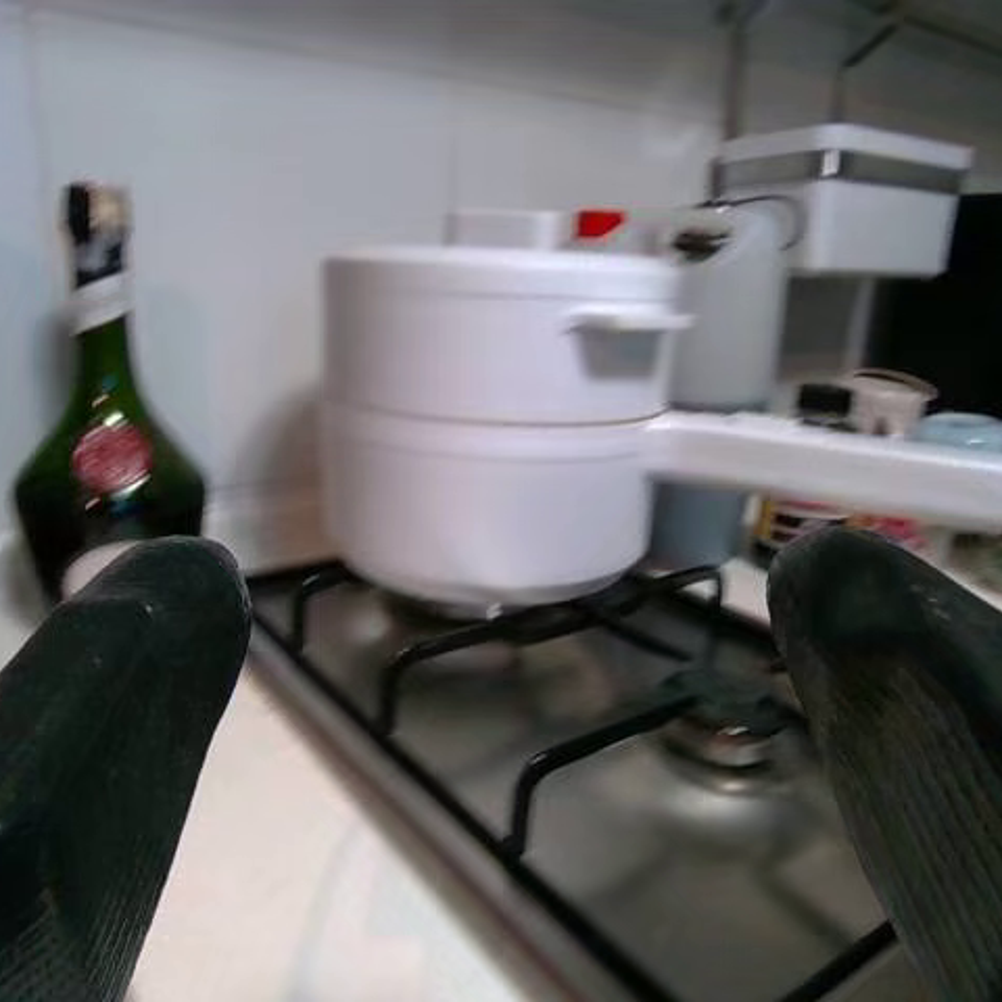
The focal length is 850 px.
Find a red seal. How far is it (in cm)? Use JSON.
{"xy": [113, 458], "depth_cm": 42.9}
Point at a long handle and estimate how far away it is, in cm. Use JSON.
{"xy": [959, 489], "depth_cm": 37.6}
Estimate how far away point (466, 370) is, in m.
0.388
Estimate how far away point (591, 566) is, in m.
0.430
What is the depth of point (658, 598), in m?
0.522
